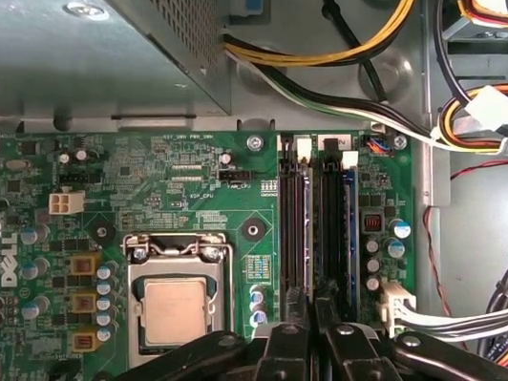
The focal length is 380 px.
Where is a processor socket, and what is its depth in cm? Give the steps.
Location: (178, 305)
Edge pixels: (141, 311), (206, 311)
Size in pixels = 206 - 141 = 65 px
Real size ~ 3.1 cm
Depth = focal length * real size / size in pixels = 380 * 3.1 / 65 = 18.1 cm
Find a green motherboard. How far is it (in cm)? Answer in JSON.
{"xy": [174, 172], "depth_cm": 18.8}
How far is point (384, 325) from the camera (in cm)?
17.2
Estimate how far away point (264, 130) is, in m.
0.190
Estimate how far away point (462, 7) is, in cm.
15.4
